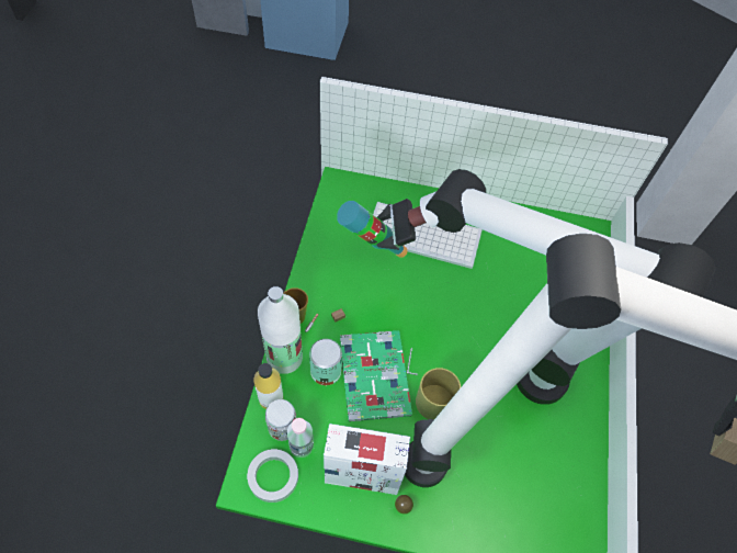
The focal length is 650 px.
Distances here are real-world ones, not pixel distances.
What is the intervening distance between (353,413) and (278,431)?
18.8 cm

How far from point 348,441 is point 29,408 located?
1528mm

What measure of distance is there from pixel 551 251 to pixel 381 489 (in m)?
0.82

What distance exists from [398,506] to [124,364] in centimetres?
138.3

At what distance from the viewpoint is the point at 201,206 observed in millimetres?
2759

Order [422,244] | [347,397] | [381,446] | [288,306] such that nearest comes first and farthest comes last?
1. [381,446]
2. [288,306]
3. [347,397]
4. [422,244]

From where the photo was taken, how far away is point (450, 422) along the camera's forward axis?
3.804 ft

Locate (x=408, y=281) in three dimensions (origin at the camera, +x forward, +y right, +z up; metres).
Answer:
(1.716, 0.105, -0.013)

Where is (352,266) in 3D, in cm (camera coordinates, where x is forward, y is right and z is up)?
(173.2, -4.2, 2.8)

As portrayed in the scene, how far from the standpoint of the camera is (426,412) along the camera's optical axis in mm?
1492

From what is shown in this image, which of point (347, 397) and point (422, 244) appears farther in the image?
point (422, 244)

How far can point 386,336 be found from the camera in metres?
1.61

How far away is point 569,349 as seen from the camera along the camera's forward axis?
1.36 m

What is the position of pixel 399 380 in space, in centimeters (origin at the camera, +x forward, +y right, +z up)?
(155.4, 7.5, -24.8)

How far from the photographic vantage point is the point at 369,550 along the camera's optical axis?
2.08 m

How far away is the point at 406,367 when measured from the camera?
1.59 meters

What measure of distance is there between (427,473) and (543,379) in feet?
1.10

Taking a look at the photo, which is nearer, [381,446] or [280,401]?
[381,446]

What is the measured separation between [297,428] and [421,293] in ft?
1.73

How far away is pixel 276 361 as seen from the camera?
1.50 metres

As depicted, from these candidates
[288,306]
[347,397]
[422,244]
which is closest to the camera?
[288,306]

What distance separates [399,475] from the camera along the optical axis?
1.29 m
